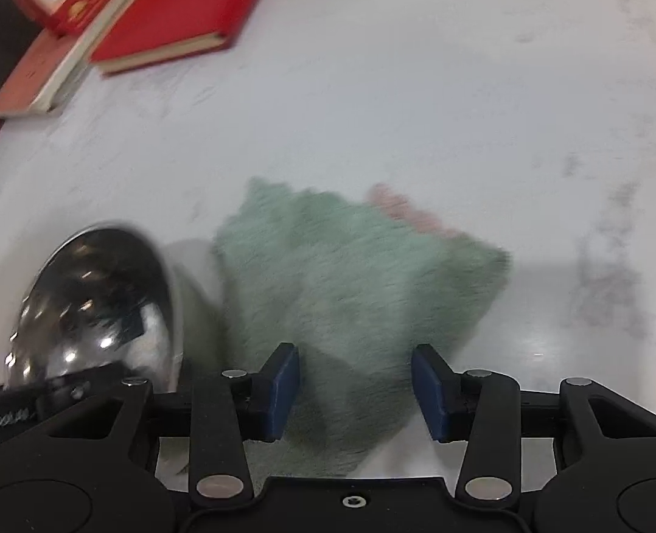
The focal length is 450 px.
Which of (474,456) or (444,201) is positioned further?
(444,201)

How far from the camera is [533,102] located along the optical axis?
20.9cm

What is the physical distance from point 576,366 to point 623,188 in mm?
86

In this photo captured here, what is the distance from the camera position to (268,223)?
242 millimetres

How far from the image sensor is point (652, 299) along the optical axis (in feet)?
0.51

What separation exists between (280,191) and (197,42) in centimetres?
17.8

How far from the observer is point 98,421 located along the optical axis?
0.08m

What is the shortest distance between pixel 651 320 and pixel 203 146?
273 millimetres

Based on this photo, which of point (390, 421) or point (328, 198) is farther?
point (328, 198)

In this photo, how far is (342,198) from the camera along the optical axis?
0.23 meters

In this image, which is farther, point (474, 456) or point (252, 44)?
point (252, 44)

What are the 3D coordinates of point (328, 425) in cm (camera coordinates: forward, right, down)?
(18.8, 0.0, 6.8)

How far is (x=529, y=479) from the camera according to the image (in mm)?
141

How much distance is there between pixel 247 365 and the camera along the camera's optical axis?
21.4 cm

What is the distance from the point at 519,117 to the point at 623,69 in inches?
2.90

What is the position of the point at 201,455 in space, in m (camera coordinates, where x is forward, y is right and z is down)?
(0.067, -0.020, 0.030)

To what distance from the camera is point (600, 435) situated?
0.06 m

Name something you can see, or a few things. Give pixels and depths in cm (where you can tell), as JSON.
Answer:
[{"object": "bowl", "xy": [96, 300]}, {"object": "green fluffy cloth", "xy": [358, 269], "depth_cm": 21.1}]
